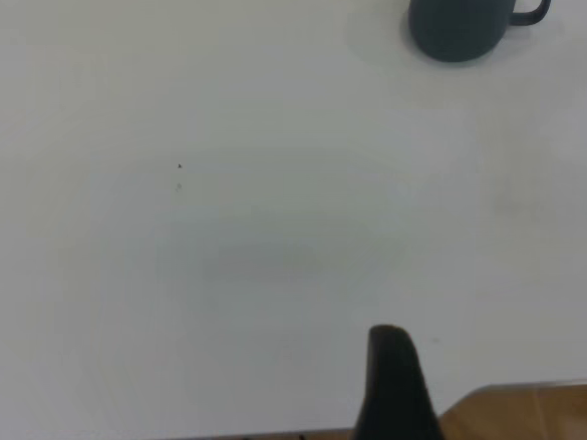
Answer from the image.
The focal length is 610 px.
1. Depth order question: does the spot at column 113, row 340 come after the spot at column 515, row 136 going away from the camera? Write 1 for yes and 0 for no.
0
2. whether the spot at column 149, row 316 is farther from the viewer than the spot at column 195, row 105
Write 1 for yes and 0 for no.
0
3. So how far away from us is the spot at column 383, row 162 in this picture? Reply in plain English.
Along the camera's viewing axis, the spot at column 383, row 162 is 55.5 cm out.
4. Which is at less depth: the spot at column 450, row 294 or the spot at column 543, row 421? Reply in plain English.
Between the spot at column 450, row 294 and the spot at column 543, row 421, the one that comes first in depth is the spot at column 450, row 294.
